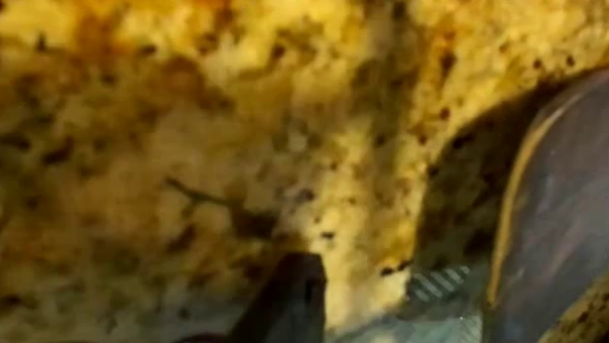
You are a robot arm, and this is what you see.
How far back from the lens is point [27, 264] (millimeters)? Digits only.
121
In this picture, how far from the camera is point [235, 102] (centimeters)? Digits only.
12.7
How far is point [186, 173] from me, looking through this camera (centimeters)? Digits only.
12.9
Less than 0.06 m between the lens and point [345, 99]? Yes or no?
No
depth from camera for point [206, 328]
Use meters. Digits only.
0.148
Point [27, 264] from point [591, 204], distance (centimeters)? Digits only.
13.5
